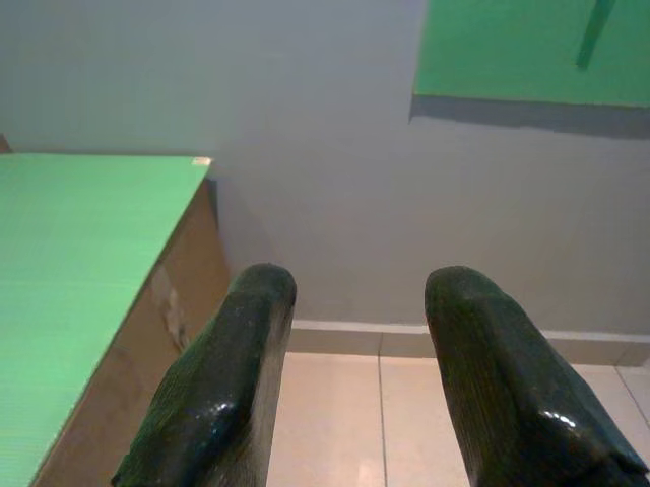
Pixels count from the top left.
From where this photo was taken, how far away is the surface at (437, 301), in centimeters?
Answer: Approx. 9.3 centimeters
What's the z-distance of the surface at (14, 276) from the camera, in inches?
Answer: Approx. 17.9 inches
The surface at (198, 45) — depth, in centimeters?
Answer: Approx. 53.1 centimeters
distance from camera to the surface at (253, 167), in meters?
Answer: Approx. 0.656 meters
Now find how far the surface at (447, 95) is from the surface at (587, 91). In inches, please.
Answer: Approx. 7.0 inches
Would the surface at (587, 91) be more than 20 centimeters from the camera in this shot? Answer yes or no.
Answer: Yes
